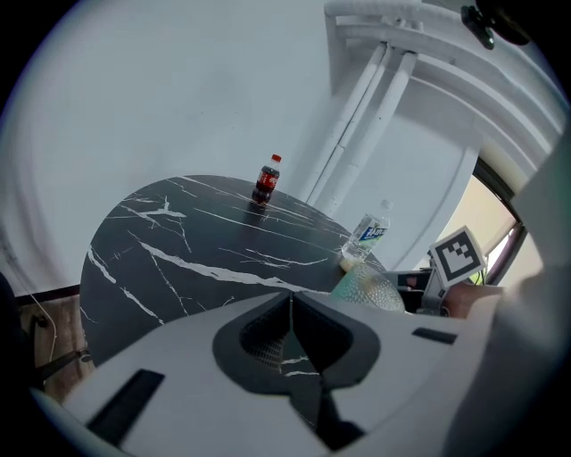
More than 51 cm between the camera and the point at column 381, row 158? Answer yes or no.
yes
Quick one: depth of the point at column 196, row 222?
23 cm
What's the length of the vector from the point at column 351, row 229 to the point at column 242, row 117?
92 cm
